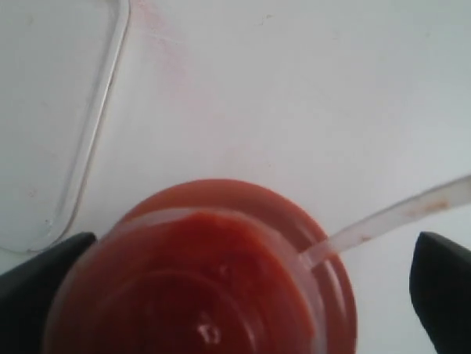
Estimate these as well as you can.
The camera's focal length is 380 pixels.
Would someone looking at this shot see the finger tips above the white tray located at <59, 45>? no
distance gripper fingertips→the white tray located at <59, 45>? 23.8 centimeters
